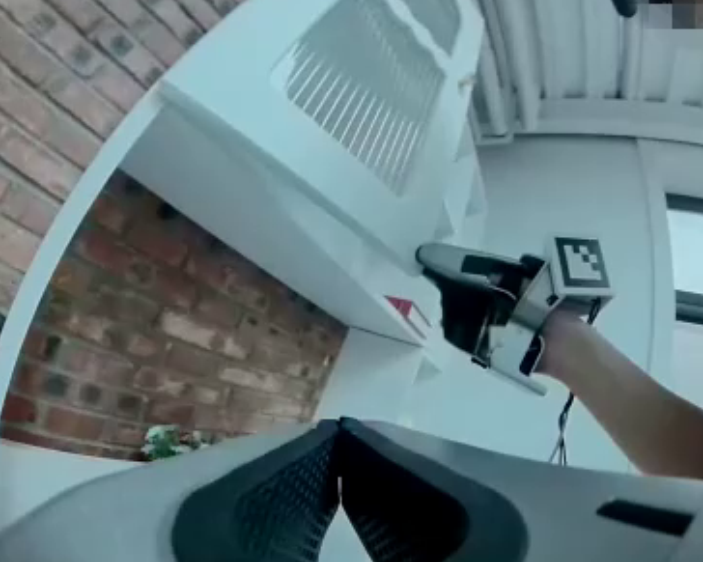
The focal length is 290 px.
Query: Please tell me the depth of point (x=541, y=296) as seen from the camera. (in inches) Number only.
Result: 9.3
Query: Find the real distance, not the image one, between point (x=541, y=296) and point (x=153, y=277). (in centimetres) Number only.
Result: 55.1
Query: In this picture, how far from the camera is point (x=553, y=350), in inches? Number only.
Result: 9.8
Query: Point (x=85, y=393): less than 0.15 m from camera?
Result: nope
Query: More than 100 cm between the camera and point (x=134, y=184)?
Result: nope
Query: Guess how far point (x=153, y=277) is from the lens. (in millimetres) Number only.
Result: 442
